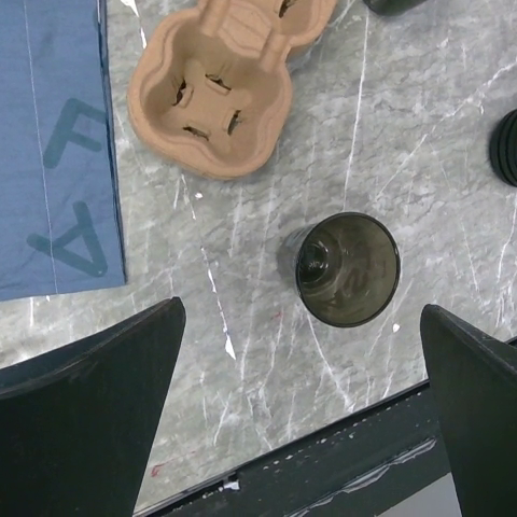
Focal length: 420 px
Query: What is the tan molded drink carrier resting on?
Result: The drink carrier is resting on the grey tabletop.
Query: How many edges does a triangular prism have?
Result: A triangular prism has nine edges.
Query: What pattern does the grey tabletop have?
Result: Marble-like with white veins
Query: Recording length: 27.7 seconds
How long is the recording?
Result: The recording is 27.7 seconds long.
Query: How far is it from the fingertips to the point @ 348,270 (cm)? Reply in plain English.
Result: Roughly 25.4 cm.
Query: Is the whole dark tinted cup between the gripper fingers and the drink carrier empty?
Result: Yes, it looks empty.
